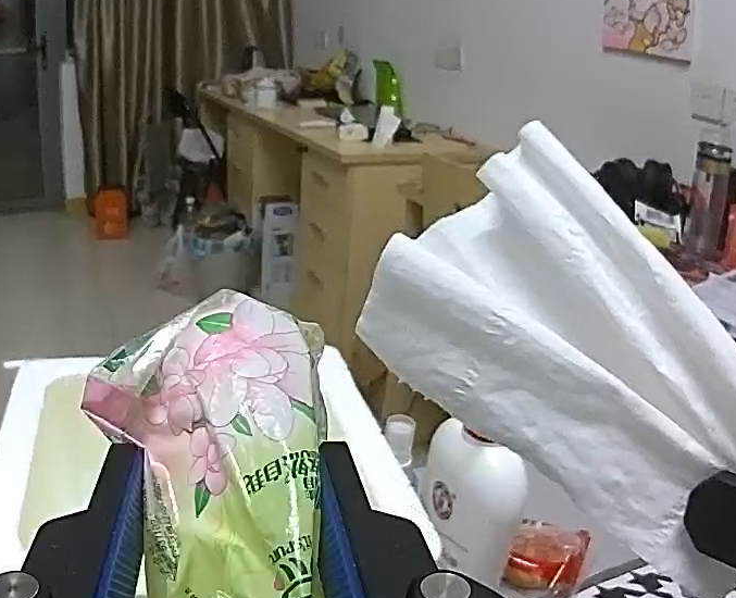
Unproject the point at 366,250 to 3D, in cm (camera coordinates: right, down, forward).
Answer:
(-0.2, -13.7, 191.6)

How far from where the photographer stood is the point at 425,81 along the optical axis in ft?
8.00

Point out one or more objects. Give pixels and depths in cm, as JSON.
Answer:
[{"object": "green tissue pack", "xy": [238, 544], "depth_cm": 10.0}]

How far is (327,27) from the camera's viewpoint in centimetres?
313.0

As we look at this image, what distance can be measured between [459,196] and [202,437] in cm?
119.7

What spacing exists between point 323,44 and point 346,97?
63.6 cm

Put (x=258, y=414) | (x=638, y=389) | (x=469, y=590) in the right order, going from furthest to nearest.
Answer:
(x=638, y=389)
(x=258, y=414)
(x=469, y=590)

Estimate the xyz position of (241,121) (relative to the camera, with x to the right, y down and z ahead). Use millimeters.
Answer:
(-521, -758, 2746)

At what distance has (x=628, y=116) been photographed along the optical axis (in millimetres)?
1574

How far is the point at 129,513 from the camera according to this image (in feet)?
0.31

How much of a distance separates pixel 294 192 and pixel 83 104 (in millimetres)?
1489

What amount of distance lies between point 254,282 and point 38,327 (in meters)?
0.87

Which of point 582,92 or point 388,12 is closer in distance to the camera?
point 582,92

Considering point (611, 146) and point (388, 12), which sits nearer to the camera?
point (611, 146)

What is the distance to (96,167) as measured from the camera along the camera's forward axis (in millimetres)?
3368

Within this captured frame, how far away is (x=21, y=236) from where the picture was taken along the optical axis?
122.45 inches

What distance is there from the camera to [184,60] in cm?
340.9

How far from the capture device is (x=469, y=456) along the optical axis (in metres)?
0.34
